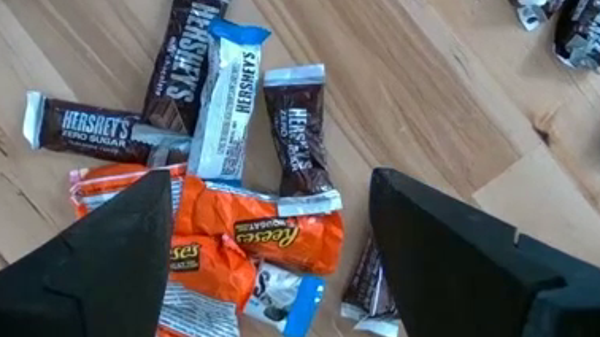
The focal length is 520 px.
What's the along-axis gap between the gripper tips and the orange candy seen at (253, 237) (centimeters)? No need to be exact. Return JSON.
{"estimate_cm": 12}
